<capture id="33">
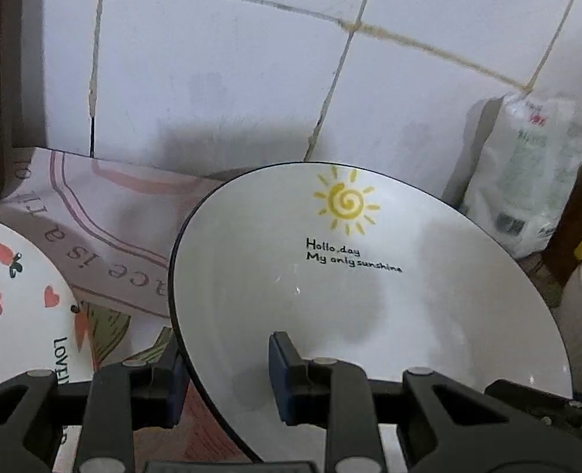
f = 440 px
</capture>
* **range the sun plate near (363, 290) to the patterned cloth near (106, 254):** 14.0 centimetres.
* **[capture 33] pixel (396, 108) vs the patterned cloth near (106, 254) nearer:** The patterned cloth near (106, 254).
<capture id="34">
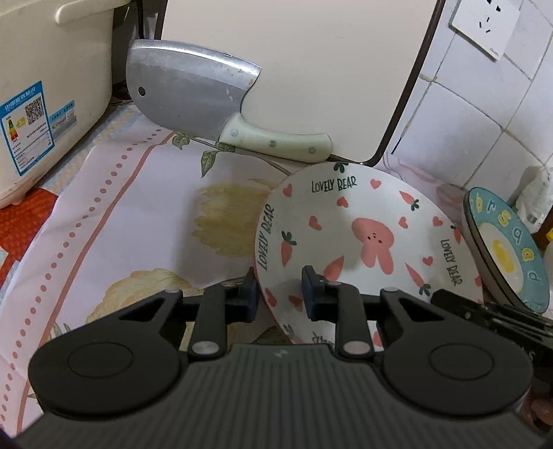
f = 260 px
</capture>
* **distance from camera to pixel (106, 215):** 16.9 centimetres.
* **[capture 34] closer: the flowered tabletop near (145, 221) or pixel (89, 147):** The flowered tabletop near (145, 221).
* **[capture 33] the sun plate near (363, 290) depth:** 21.9 centimetres.
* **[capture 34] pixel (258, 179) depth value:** 23.0 centimetres.
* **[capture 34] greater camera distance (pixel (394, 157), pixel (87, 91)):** Pixel (394, 157).
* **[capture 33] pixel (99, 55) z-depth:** 23.5 centimetres.
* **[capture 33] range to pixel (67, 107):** 25.7 centimetres.
